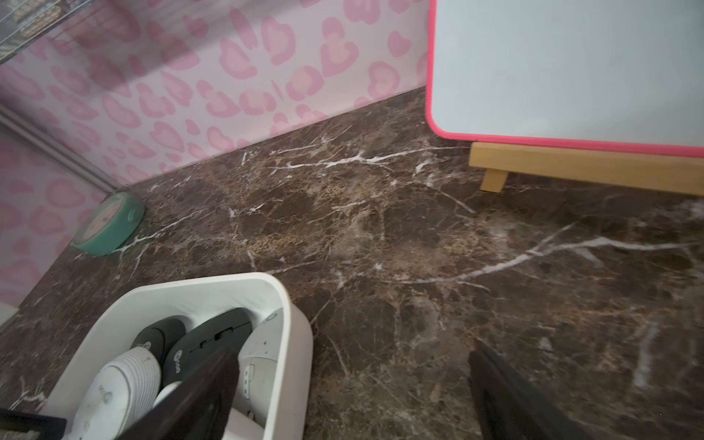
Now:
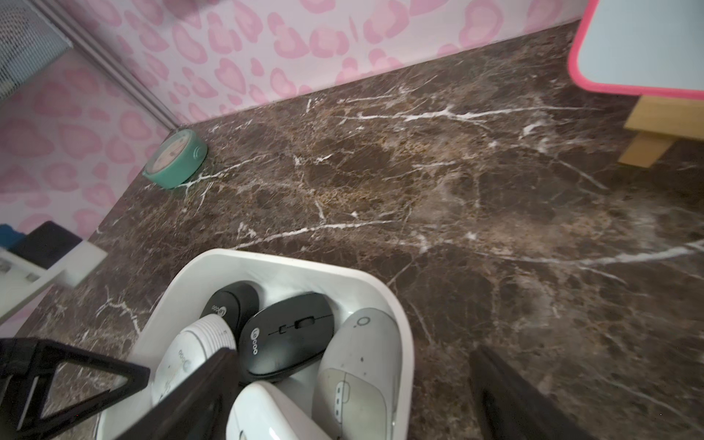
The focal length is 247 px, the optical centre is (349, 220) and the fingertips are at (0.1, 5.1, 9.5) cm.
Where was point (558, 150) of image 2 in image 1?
[440, 183]
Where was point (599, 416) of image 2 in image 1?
[475, 412]
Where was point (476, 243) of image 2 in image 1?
[381, 272]
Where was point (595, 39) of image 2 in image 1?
[441, 98]
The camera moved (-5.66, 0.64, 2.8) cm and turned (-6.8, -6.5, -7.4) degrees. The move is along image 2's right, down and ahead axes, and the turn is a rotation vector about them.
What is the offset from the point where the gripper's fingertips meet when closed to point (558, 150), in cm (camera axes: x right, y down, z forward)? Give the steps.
In image 1: (440, 183)
Lens distortion: small
With the camera's turn undone = (440, 183) rotated by (6.8, 6.5, 7.4) degrees = (482, 165)
Shift in x = 482 - 558 = -76 px
Pixels from centre = 482 - 349 = 133 px
Depth = (focal length * move right - pixels from centre * move ahead) / shift = (247 * (-5.66) - 133 * 2.8) / (-76) = (-1398.02 - 372.4) / (-76) = -1770.42 / (-76) = 23.3 cm
Right of the camera ≈ 19.8 cm
Down from the camera ≈ -6.3 cm
From the fingertips = (right, down, depth) - fingertips = (19.8, -6.3, 23.3) - (0.1, 5.1, 9.5) = (19.7, -11.4, 13.8) cm
Would the fingertips close on that exact spot? no
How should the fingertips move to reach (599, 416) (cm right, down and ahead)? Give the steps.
In image 1: (475, 412)
Lens distortion: small
With the camera's turn undone = (475, 412) rotated by (6.8, 6.5, 7.4) degrees = (476, 394)
Shift in x = 476 - 599 = -123 px
Pixels from centre = 476 - 349 = 127 px
Depth = (focal length * move right - pixels from centre * move ahead) / shift = (247 * (-5.66) - 127 * 2.8) / (-123) = (-1398.02 - 355.6) / (-123) = -1753.62 / (-123) = 14.3 cm
Right of the camera ≈ 14.6 cm
Down from the camera ≈ 10.6 cm
From the fingertips = (right, down, depth) - fingertips = (14.6, 10.6, 14.3) - (0.1, 5.1, 9.5) = (14.5, 5.5, 4.8) cm
Would the fingertips close on that exact spot? no
